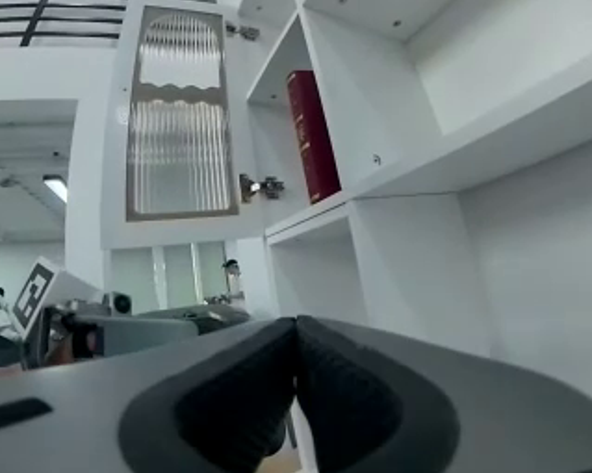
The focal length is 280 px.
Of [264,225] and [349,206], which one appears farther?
[264,225]

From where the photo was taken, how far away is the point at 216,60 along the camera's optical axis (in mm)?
574

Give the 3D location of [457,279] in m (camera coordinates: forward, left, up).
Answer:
(0.379, -0.232, -0.068)

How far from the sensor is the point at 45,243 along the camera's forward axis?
11.318ft

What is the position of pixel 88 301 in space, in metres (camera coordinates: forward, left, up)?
(0.212, 0.177, -0.062)

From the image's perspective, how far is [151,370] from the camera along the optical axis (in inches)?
2.98

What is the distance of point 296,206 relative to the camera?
60.5cm

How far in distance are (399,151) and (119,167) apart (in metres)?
0.48

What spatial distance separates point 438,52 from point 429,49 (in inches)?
0.89

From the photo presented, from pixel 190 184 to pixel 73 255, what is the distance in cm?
126.4

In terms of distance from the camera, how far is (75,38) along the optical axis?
1541 mm

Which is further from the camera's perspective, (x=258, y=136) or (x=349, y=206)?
(x=258, y=136)

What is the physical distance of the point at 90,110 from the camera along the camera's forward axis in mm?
1389

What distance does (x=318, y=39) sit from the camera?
0.34m

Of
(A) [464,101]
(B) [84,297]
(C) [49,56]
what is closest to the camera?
(B) [84,297]

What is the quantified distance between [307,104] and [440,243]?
0.28 m

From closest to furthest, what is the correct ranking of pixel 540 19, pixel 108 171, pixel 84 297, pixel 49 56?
pixel 84 297
pixel 540 19
pixel 108 171
pixel 49 56

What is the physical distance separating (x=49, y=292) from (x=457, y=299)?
0.46m

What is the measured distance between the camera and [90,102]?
4.570 feet

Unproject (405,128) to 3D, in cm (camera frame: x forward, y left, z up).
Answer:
(38.5, -16.7, 15.9)

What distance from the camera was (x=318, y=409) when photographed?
3.97 inches

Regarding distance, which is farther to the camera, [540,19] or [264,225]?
[264,225]

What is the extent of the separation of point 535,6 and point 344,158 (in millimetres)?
366
